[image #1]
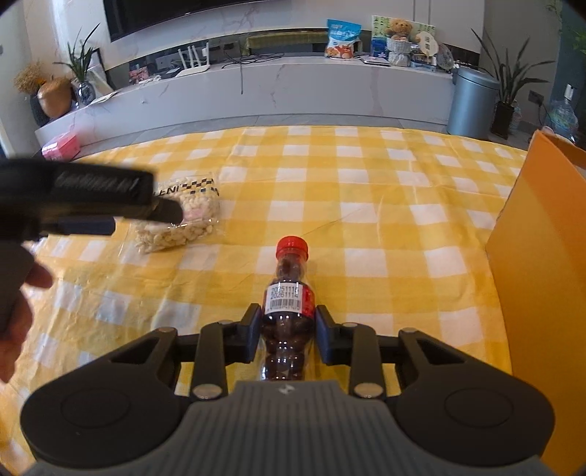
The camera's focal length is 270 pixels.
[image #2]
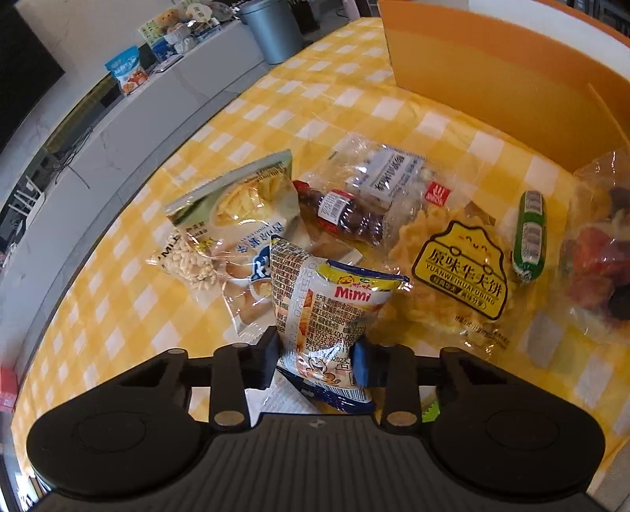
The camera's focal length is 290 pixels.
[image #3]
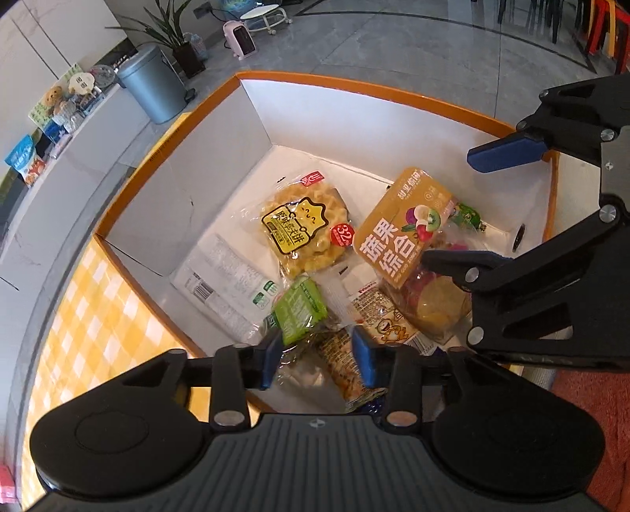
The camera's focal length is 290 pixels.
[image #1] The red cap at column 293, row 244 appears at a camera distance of 157 millimetres.
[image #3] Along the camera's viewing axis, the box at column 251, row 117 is 296 millimetres out.
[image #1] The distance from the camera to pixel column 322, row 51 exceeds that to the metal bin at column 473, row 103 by 317 millimetres.
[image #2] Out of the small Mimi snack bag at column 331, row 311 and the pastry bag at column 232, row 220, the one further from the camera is the pastry bag.
